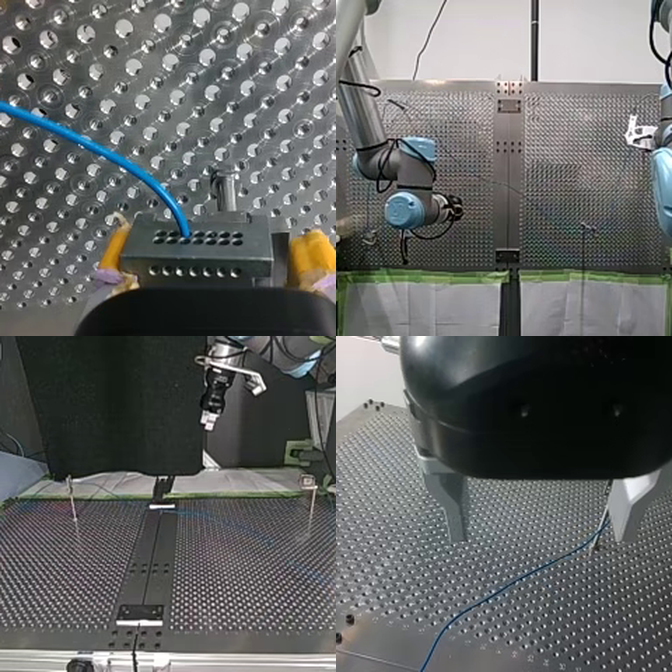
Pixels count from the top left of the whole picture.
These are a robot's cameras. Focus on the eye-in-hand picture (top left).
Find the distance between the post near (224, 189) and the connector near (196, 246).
around 12.2 centimetres
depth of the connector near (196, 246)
around 13.3 centimetres
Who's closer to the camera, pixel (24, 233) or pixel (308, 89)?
pixel (308, 89)
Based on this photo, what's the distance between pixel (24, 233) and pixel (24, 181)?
around 4.5 centimetres
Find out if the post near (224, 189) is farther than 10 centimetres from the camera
yep
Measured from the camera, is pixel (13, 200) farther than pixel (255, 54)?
yep
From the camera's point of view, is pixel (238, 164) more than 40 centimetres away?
nope
